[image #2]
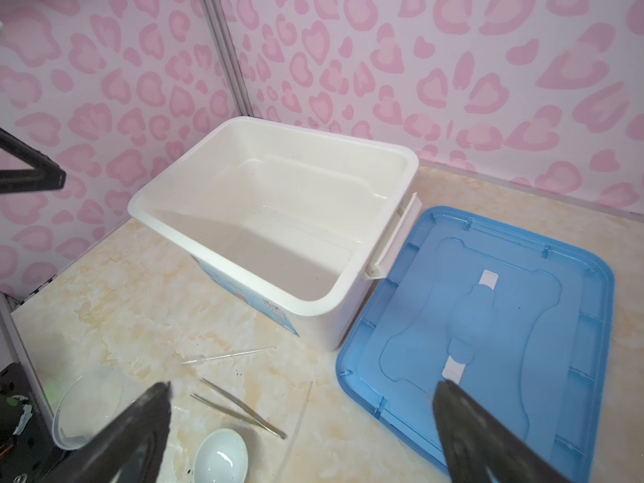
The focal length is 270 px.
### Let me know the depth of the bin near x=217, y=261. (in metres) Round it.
Approximately 0.27m.

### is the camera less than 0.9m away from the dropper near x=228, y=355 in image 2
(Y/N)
Y.

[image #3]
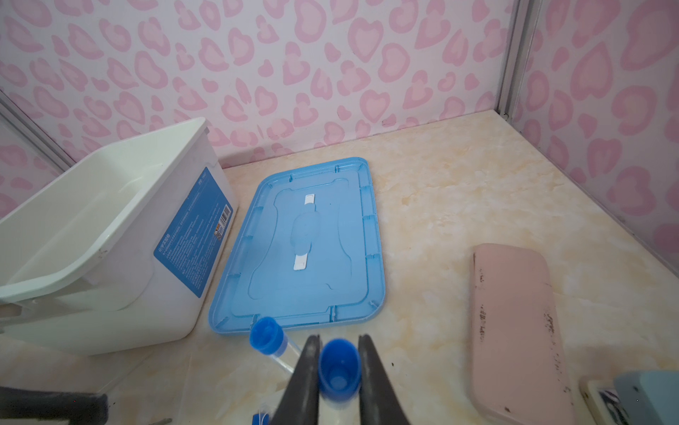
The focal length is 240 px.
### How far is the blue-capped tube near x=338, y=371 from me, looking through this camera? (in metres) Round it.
Approximately 0.09m.

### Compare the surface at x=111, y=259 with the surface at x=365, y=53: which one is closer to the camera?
The surface at x=111, y=259.

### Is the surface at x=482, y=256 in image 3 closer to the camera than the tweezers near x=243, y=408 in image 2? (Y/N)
Y.

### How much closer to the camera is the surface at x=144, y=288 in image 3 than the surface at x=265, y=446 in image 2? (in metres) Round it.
0.05m.

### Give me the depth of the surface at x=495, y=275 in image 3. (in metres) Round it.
Approximately 0.25m.

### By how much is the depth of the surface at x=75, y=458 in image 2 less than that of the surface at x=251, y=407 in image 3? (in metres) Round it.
0.19m.

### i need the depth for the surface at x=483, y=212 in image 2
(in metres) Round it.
Approximately 0.49m.

